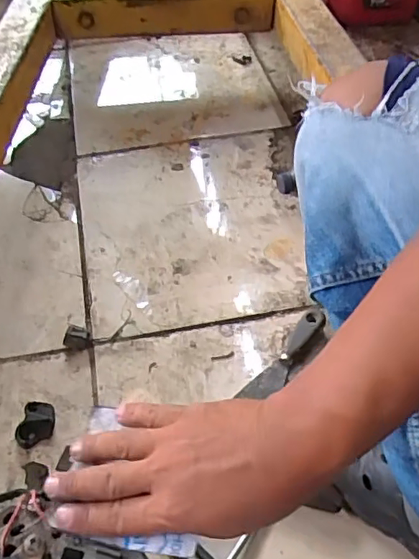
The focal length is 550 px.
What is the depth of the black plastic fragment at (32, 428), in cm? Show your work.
Edges: (28, 401), (28, 449)
Real span: about 5.6 cm
Span in pixels = 449 - 401 = 48 px
Distance from the camera = focal length * real span / span in pixels = 550 * 5.6 / 48 = 64.2 cm
